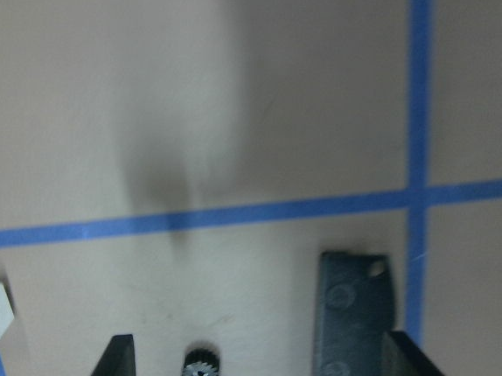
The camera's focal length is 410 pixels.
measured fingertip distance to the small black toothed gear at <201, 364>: 0.08 m
